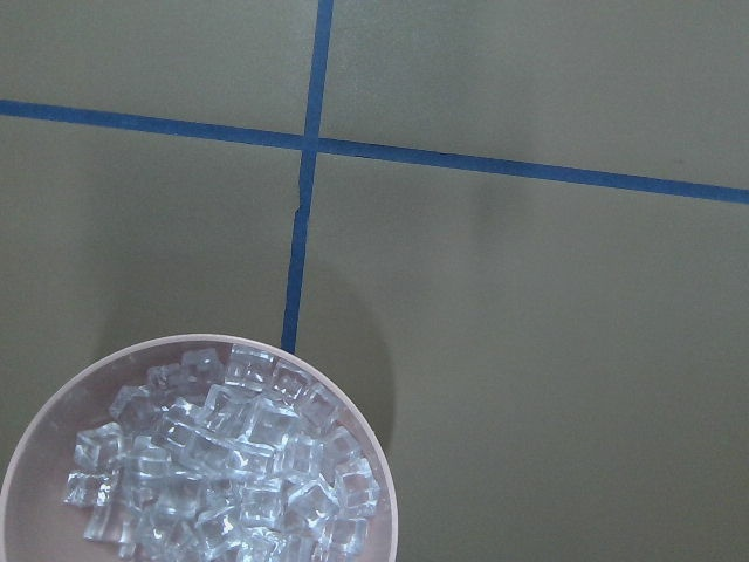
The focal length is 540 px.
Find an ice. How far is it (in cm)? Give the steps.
Position in the image: (100, 447)
Edges: (98, 427), (98, 472)
Span in the image = 472 - 427 = 45 px
Real span ≈ 2.6 cm
Distance = focal length · real span / span in the image = 540 · 2.6 / 45 = 31.2 cm
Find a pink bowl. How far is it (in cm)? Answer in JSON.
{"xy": [40, 529], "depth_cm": 29.4}
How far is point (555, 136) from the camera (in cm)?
38.1
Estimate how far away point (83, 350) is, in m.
0.364
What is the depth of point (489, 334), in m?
0.381
